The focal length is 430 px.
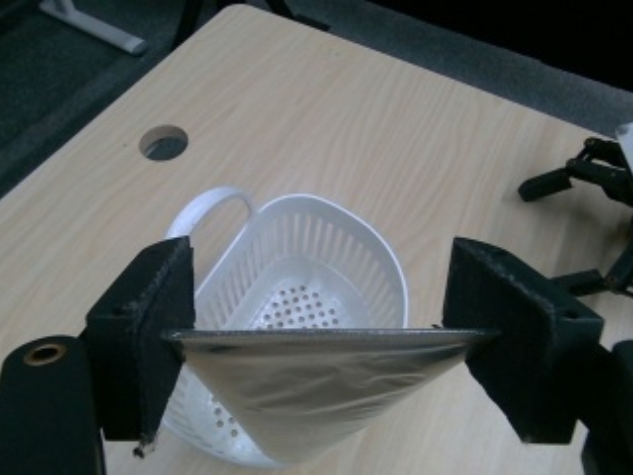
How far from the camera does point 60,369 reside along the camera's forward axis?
0.060m

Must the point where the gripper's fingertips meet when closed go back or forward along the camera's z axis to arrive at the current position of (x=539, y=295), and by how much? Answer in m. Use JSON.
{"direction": "back", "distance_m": 0.038}

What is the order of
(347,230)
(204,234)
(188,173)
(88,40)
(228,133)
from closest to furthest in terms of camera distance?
(347,230) → (204,234) → (188,173) → (228,133) → (88,40)

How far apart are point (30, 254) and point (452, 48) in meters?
1.554

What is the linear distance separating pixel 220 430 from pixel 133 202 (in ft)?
0.719

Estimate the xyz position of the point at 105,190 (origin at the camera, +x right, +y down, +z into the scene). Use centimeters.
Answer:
(-19.9, -4.4, 39.1)

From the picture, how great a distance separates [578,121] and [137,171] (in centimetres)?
143.1

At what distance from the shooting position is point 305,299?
34.7cm

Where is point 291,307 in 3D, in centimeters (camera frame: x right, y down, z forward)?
(-2.0, 5.6, 34.2)

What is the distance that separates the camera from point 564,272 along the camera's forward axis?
1.267 feet

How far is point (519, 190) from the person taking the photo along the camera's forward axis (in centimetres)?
41.0

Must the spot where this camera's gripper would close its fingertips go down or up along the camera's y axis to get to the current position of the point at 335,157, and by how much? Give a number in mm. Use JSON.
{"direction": "up", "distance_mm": 88}

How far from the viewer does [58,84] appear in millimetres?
1392

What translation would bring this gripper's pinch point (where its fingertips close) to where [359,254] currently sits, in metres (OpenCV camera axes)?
(0.027, 0.004, 0.179)

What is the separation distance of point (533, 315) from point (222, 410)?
0.264 m

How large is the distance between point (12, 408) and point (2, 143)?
1547 mm

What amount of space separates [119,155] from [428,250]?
1.015ft

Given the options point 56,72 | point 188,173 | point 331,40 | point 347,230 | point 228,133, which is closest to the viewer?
point 347,230

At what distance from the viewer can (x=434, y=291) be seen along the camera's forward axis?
1.197ft

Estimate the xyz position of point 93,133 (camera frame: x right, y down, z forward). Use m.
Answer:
(-0.230, -0.108, 0.426)

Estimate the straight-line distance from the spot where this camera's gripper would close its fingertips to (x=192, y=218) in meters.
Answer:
0.105

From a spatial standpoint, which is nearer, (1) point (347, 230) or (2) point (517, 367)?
(2) point (517, 367)

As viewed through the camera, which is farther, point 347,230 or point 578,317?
point 347,230

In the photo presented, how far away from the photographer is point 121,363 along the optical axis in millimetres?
67

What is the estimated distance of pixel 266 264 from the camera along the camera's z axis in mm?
324

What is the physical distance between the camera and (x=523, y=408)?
0.077 m

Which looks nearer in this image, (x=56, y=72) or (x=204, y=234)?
(x=204, y=234)
